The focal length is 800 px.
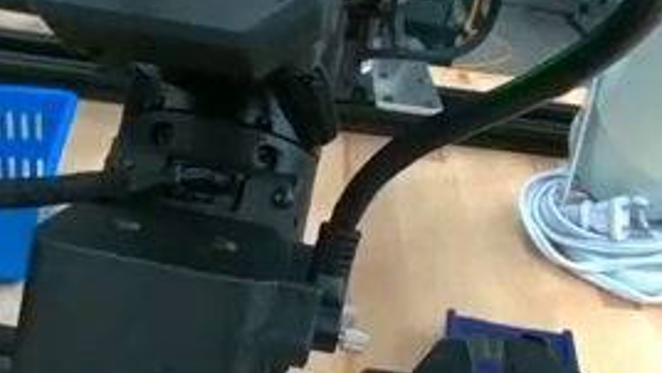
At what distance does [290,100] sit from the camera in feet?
0.694

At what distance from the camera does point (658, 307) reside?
1.408 feet

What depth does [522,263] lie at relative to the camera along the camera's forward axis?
1.501ft

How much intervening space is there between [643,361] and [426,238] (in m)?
0.144

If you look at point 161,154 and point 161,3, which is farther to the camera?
point 161,154

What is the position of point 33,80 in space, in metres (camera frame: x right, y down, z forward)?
(-0.203, -0.072, 0.590)

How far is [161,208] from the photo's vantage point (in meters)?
0.196

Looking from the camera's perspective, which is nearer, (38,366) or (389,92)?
(38,366)

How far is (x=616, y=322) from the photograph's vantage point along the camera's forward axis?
0.412 m

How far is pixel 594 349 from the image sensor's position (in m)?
0.389

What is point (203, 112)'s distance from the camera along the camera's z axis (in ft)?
0.700

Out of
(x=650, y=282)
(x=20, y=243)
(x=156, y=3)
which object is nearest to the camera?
(x=156, y=3)

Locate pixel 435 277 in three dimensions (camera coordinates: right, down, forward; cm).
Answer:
(5.8, 5.0, 43.3)

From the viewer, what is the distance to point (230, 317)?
0.499 ft

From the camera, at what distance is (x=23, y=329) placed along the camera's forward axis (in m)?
0.156

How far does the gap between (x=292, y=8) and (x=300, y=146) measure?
7.2cm

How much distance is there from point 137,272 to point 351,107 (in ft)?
1.469

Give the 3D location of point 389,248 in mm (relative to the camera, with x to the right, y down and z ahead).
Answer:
(34, 35, 456)

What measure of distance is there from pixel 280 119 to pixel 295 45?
0.052m

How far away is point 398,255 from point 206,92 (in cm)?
25.4

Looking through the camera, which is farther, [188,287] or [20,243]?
[20,243]

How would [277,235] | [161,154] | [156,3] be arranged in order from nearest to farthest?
[156,3] → [277,235] → [161,154]

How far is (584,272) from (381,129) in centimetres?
20.7
